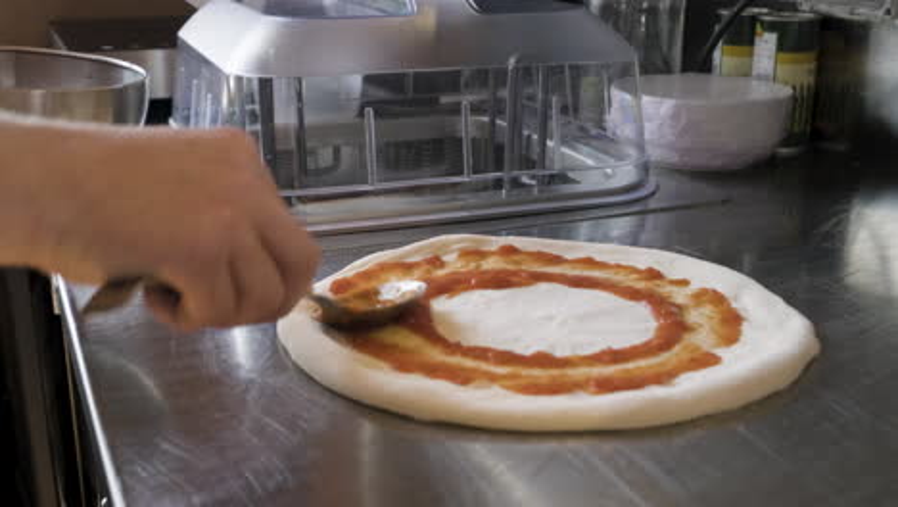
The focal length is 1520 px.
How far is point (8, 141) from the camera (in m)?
0.666
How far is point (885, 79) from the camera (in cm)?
125.7
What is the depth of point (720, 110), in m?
1.193
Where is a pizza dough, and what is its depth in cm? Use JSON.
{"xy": [567, 335], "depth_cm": 88.4}
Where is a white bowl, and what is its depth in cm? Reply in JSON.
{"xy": [703, 120], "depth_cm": 119.7}
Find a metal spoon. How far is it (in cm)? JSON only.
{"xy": [369, 306], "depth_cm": 89.4}
